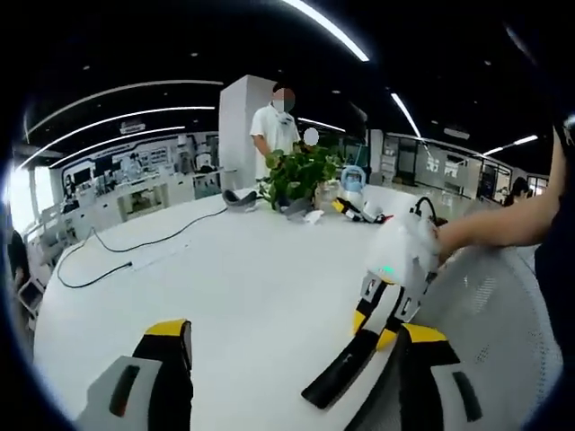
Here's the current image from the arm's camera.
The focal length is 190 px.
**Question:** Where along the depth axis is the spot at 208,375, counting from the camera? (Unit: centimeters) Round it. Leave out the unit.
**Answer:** 19

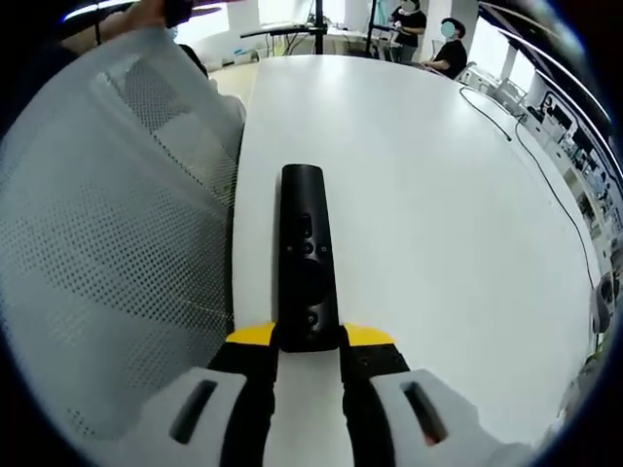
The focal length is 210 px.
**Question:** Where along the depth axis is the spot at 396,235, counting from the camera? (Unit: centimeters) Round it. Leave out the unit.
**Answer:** 16

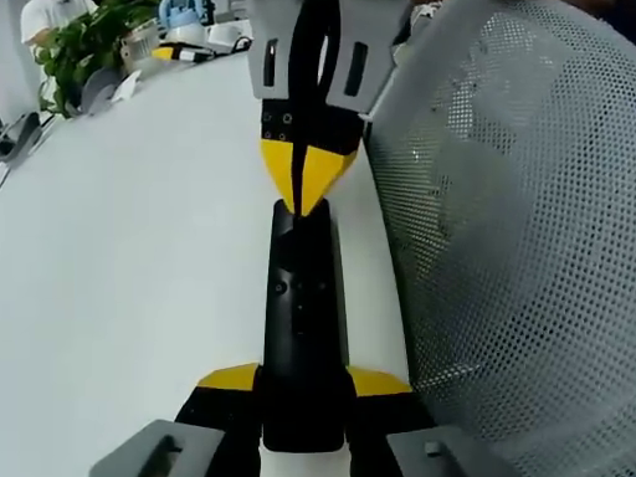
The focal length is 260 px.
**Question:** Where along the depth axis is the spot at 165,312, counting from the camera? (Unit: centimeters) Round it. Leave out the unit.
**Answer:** 14

